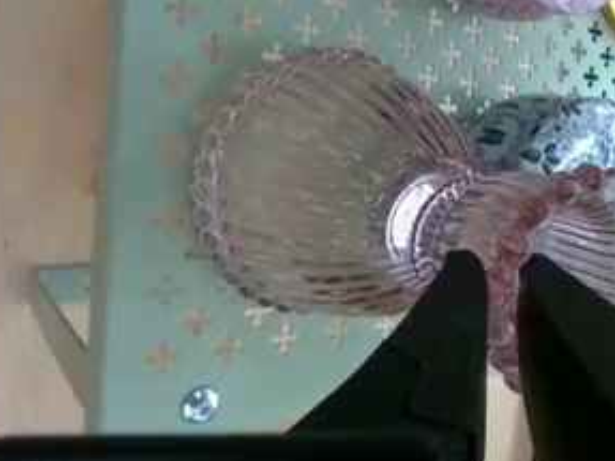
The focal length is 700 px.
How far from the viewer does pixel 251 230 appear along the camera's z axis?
0.160 metres

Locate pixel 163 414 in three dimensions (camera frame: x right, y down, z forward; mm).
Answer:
(-31, 42, 173)

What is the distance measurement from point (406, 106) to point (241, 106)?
3.8 cm

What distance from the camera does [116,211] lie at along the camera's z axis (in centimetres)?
16.0

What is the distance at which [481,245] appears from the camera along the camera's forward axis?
0.118m

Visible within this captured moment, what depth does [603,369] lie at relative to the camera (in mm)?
67

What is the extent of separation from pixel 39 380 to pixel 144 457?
10.99 inches

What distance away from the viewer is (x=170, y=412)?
17.3 centimetres

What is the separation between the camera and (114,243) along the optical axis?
16.1cm

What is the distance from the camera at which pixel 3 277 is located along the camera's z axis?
0.283 m

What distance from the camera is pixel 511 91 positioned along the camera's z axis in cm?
20.7

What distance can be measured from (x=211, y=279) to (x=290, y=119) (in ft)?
0.139

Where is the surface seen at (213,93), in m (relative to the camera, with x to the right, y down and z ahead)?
(-0.021, -0.031, 0.164)

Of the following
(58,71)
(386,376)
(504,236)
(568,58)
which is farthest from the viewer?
(58,71)

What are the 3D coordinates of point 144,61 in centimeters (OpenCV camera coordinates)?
(-3.4, -3.6, 15.6)

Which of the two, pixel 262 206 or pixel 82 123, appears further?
pixel 82 123

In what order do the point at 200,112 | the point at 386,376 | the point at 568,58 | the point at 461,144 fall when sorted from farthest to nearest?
the point at 568,58, the point at 200,112, the point at 461,144, the point at 386,376

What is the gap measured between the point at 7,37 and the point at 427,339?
0.238m

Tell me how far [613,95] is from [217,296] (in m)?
0.152

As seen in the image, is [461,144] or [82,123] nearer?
[461,144]

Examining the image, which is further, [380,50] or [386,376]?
[380,50]

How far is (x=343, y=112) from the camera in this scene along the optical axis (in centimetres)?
15.6

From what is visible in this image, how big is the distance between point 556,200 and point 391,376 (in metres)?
0.055
